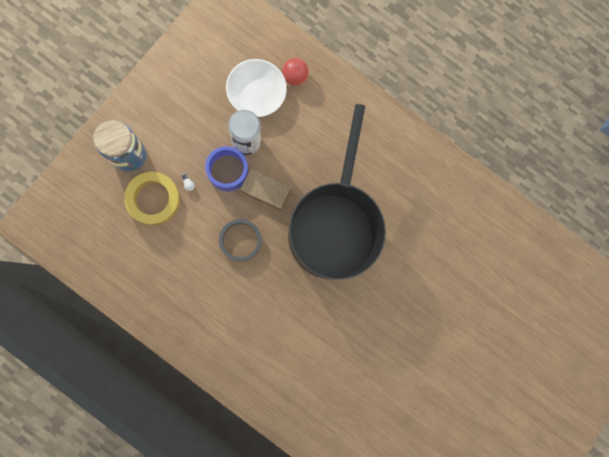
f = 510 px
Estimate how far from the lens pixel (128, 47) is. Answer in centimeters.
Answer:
188.0
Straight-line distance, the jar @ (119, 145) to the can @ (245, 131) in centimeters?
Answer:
25.1
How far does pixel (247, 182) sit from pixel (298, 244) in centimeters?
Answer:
18.1
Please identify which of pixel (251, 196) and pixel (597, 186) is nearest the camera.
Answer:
pixel (251, 196)
